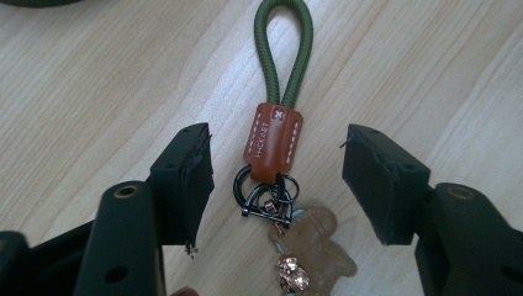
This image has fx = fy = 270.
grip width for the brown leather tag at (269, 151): 25mm
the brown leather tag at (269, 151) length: 39mm
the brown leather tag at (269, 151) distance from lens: 137mm
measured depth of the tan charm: 141mm
